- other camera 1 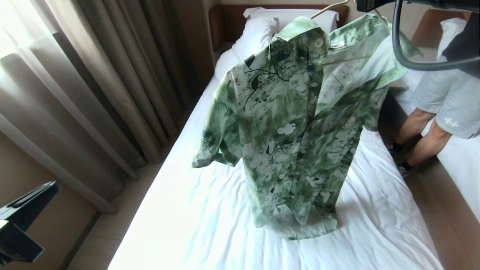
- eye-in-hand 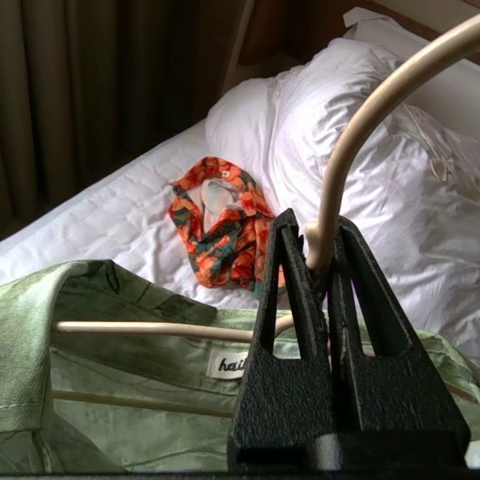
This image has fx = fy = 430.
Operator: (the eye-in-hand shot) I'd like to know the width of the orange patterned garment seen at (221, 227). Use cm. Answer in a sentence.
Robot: My estimate is 22.5cm.
